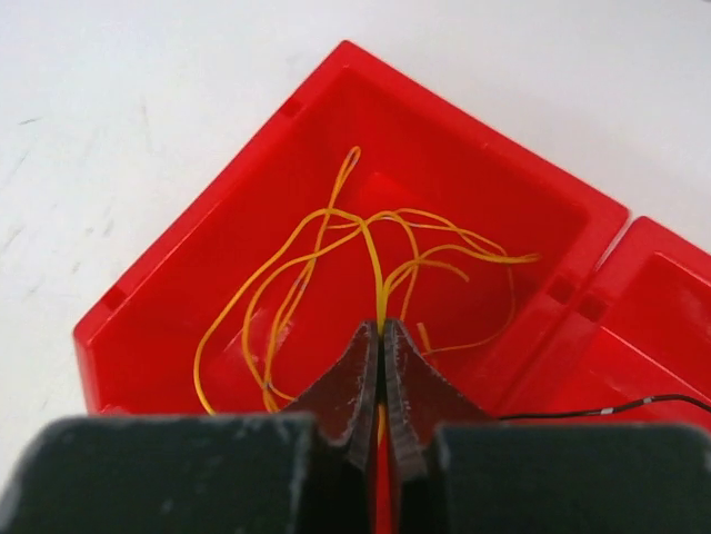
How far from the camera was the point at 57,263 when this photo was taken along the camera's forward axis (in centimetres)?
26.1

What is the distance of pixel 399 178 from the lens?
21.8 centimetres

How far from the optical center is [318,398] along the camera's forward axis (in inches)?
3.39

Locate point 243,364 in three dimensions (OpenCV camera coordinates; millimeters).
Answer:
(-50, 44, 221)

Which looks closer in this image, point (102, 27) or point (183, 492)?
point (183, 492)

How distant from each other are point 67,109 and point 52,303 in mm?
118

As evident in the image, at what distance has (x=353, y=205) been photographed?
0.759 ft

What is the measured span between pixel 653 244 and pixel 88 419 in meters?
0.146

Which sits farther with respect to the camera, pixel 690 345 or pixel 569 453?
pixel 690 345

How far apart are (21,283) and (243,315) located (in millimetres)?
131

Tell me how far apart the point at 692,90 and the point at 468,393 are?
20.9 cm

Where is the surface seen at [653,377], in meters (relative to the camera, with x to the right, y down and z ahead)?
(0.118, 0.044, 0.181)

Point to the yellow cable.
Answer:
(374,250)

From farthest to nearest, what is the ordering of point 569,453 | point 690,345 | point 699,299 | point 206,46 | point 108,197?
point 206,46
point 108,197
point 690,345
point 699,299
point 569,453

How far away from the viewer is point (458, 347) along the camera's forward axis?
20.4cm

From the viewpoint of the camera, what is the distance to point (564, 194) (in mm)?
143

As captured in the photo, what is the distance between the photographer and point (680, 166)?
8.61 inches

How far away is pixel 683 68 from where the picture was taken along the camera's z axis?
23.3 centimetres
